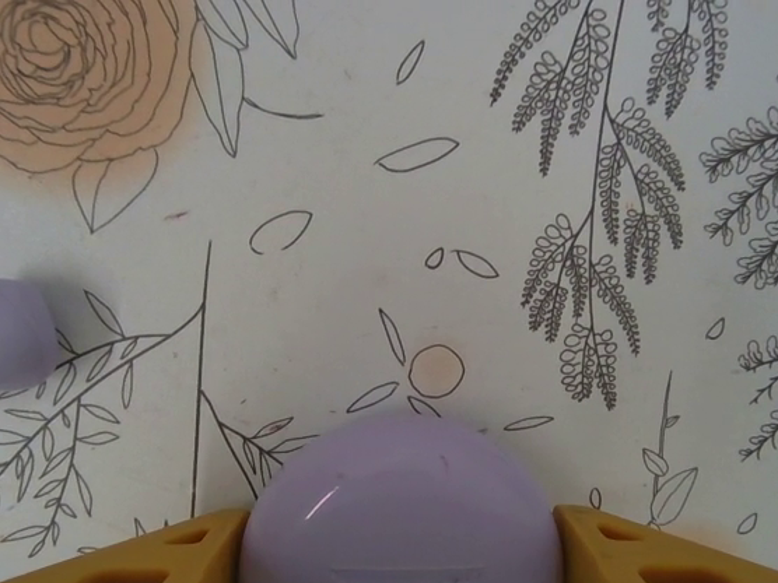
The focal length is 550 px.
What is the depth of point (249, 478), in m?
0.09
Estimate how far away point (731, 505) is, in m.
0.10
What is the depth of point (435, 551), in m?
0.08
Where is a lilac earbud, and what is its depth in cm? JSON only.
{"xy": [3, 346], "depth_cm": 7.9}
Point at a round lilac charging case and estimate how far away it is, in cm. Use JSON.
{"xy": [402, 551], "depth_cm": 7.7}
